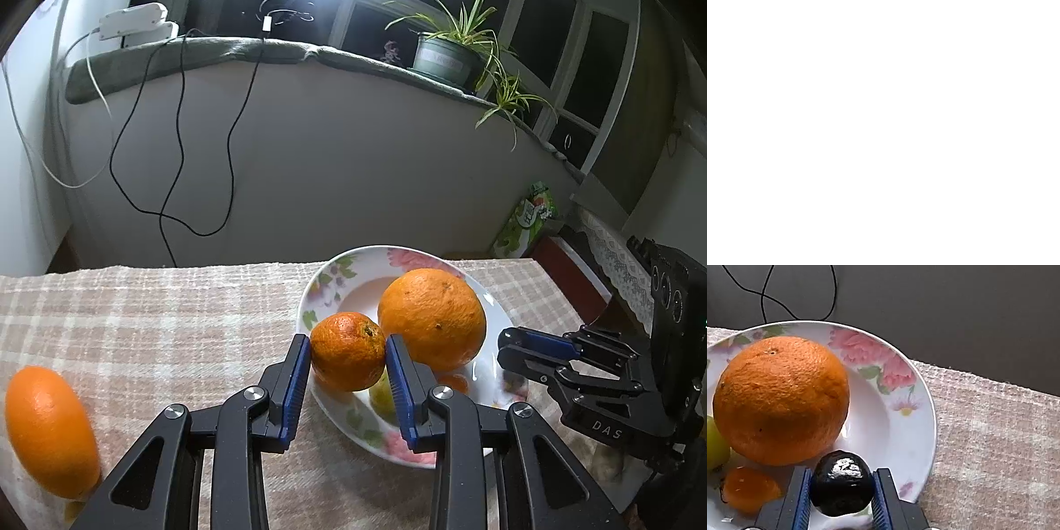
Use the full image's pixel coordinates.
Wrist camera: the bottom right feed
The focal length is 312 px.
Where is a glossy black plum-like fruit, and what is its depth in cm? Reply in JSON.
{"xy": [841, 482], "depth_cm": 10.9}
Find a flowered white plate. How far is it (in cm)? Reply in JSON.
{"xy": [916, 402], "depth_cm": 16.6}
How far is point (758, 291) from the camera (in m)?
0.597
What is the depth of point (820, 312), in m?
0.585
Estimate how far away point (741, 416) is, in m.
0.136
